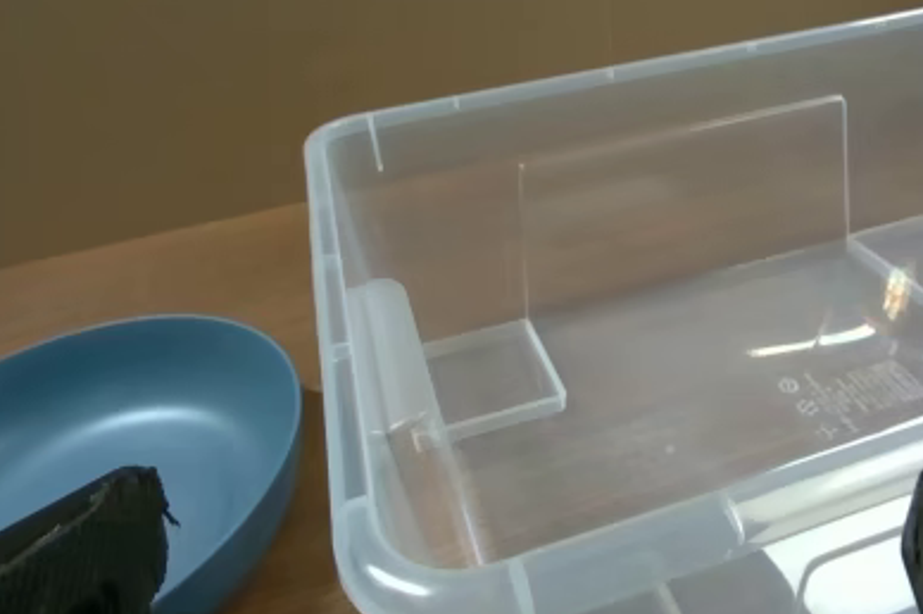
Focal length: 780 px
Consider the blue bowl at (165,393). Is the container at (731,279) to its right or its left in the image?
right
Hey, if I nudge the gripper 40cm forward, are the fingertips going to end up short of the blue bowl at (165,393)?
no
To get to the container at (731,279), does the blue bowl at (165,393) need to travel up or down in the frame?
up
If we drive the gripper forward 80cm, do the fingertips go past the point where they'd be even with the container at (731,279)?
yes
